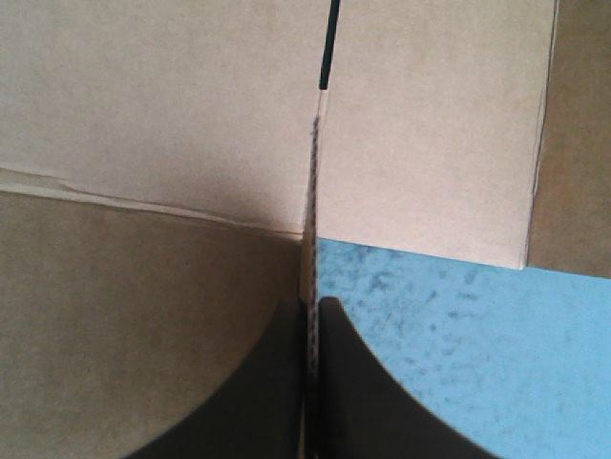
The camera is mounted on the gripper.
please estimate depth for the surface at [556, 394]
238mm
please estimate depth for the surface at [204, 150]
185mm
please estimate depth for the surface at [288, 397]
76mm
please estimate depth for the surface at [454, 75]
222mm
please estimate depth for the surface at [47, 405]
165mm
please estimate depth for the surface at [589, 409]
245mm
